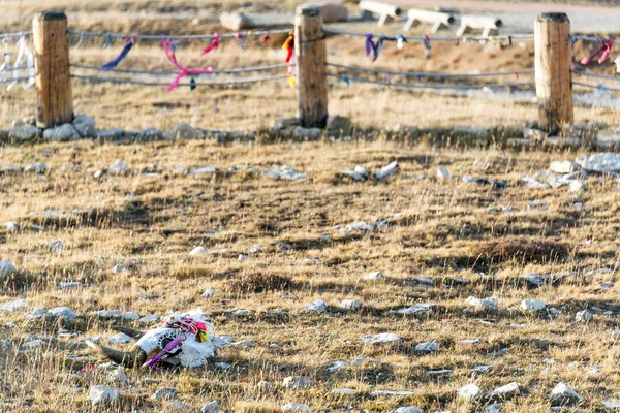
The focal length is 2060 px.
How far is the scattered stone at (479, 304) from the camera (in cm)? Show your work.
Endpoints: (464, 302), (497, 303)
Real span ≈ 24.6 cm
Span in pixels = sqrt((497 - 464)^2 + (303 - 302)^2) = 33 px
Distance = focal length * real span / span in pixels = 2060 * 24.6 / 33 = 1535.6 cm
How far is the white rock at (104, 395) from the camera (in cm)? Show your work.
Endpoints: (88, 398), (120, 391)
Real span ≈ 18.1 cm
Span in pixels = sqrt((120 - 88)^2 + (398 - 391)^2) = 33 px
Distance = focal length * real span / span in pixels = 2060 * 18.1 / 33 = 1129.9 cm
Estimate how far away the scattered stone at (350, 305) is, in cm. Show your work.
Endpoints: (339, 304), (361, 303)
Real span ≈ 16.8 cm
Span in pixels = sqrt((361 - 339)^2 + (304 - 303)^2) = 22 px
Distance = focal length * real span / span in pixels = 2060 * 16.8 / 22 = 1573.1 cm
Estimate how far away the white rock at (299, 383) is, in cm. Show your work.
Endpoints: (282, 382), (313, 382)
Real span ≈ 18.5 cm
Span in pixels = 313 - 282 = 31 px
Distance = focal length * real span / span in pixels = 2060 * 18.5 / 31 = 1229.4 cm
